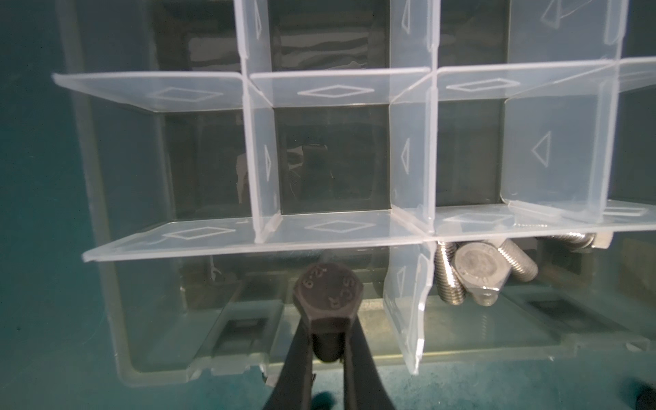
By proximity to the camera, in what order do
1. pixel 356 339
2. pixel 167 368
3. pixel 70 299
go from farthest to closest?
1. pixel 70 299
2. pixel 167 368
3. pixel 356 339

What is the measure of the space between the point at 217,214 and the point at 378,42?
0.455 ft

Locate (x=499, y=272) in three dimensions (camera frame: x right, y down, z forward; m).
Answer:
(0.098, 0.039, 0.129)

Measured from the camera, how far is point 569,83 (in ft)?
0.333

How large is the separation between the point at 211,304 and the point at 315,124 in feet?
0.430

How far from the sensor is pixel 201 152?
144 mm

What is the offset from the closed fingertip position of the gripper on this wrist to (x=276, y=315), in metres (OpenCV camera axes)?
(-0.029, 0.019, 0.051)

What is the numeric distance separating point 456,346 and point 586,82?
127 millimetres

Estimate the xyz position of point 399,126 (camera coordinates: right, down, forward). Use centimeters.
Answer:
(4.1, -3.6, 12.5)

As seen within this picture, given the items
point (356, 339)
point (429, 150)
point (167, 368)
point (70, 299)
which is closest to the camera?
point (356, 339)

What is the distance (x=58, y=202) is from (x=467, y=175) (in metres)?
0.264

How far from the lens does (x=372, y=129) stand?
0.142 m

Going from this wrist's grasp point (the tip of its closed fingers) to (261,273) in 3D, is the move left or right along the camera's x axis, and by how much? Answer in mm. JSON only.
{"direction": "left", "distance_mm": 41}

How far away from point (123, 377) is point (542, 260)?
0.250 m

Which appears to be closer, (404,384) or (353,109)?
(353,109)

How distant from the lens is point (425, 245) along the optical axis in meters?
0.098

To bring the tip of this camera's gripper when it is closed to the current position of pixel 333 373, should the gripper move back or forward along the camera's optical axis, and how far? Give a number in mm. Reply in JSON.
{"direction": "back", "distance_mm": 27}

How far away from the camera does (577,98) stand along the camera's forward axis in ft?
0.332

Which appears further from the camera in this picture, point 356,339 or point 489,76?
point 489,76

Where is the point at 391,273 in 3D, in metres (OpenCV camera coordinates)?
(0.042, 0.044, 0.143)

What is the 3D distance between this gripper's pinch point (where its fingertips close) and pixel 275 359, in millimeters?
39

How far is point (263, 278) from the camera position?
0.154 metres

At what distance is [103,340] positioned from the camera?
162 millimetres

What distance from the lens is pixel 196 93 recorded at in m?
0.108

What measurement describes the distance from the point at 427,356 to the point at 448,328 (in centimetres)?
2.6

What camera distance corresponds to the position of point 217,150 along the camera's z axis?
0.143 m

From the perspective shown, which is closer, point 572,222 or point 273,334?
point 572,222
